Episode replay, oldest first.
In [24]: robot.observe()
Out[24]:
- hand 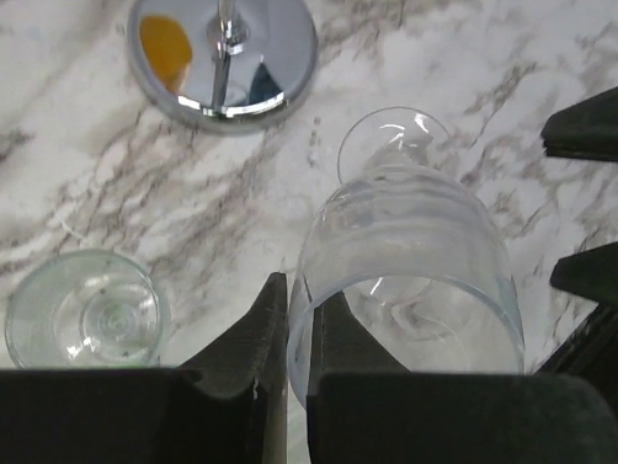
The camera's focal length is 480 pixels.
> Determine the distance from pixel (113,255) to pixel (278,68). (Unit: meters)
0.187 m
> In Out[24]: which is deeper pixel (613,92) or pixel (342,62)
pixel (342,62)
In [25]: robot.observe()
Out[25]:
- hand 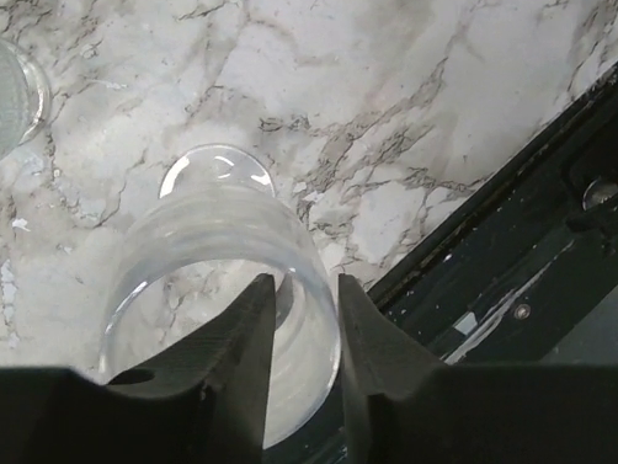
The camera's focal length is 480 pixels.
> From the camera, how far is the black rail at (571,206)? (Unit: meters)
0.332 m
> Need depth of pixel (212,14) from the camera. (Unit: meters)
0.260 m
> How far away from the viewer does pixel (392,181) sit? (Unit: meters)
0.305 m
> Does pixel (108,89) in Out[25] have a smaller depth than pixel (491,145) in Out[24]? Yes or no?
yes
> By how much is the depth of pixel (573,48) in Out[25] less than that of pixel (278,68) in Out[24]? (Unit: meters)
0.070 m
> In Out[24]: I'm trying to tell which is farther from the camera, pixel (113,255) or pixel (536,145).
pixel (536,145)
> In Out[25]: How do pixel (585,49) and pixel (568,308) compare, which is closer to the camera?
pixel (585,49)
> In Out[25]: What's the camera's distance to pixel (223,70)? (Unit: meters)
0.269 m
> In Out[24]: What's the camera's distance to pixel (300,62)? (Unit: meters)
0.378 m
